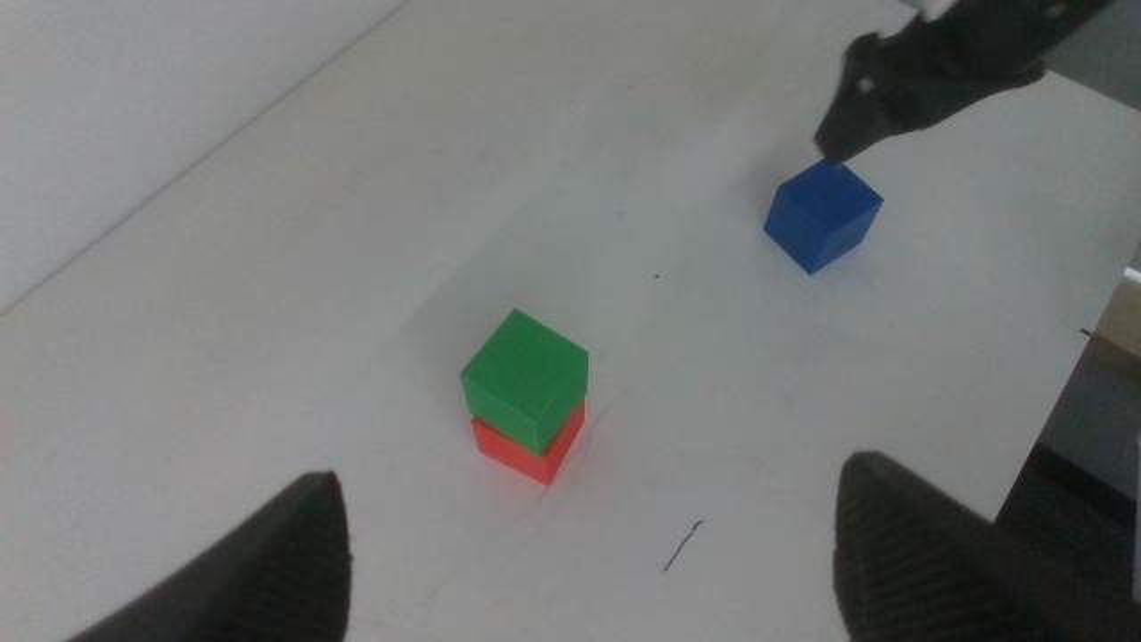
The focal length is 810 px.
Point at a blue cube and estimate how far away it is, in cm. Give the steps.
Location: (826, 204)
Edge pixels: (784, 249), (856, 177)
Size in the image = sqrt((856 - 784)^2 + (249 - 177)^2) = 102 px
Physical size ≈ 6.9 cm
Depth = focal length * physical size / size in the image = 810 * 6.9 / 102 = 54.8 cm
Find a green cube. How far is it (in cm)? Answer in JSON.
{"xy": [525, 373], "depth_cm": 41.7}
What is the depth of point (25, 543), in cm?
50.2
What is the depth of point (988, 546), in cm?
8.8
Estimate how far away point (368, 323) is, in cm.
57.6
